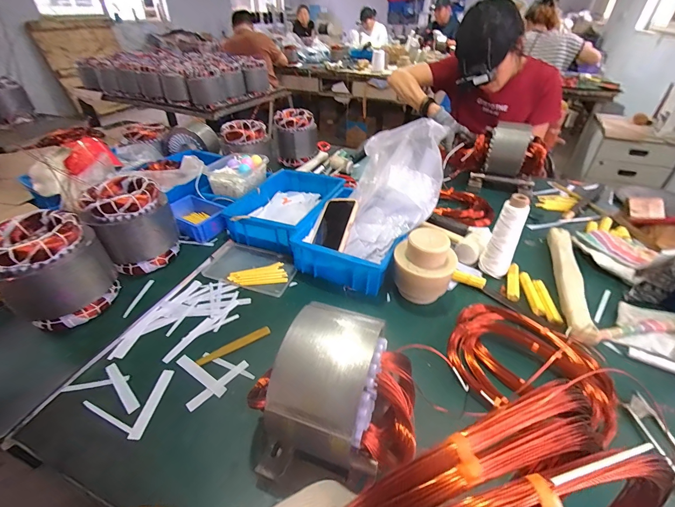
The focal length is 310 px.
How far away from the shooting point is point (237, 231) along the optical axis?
2.530 ft

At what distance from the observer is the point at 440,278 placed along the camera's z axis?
1.811 ft

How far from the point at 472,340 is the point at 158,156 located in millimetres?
1086

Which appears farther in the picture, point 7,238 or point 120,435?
point 7,238

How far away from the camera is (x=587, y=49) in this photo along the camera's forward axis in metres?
2.052

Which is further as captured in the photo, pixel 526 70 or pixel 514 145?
pixel 526 70

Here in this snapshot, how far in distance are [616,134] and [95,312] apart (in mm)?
2786

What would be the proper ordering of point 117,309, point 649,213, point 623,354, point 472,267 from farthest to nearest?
point 649,213
point 472,267
point 117,309
point 623,354

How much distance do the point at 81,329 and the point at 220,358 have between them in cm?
26.5

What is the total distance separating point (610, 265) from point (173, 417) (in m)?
0.869

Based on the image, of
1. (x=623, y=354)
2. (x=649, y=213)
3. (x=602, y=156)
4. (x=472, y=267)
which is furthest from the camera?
(x=602, y=156)

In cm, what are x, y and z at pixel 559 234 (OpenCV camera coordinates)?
(52.8, -4.4, 74.4)

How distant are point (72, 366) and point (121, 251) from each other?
234 mm

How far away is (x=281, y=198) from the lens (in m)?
0.865

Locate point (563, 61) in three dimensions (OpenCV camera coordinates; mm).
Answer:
(1503, -1278, 2083)

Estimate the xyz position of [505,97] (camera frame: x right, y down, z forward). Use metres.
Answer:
(0.589, -0.546, 1.100)

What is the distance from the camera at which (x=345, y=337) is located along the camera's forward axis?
1.136ft

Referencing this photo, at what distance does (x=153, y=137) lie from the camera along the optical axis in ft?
3.414

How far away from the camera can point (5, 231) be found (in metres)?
0.514

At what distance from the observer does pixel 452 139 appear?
1.002 m

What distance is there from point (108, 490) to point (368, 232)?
0.551m

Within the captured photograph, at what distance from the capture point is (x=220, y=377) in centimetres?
48.5
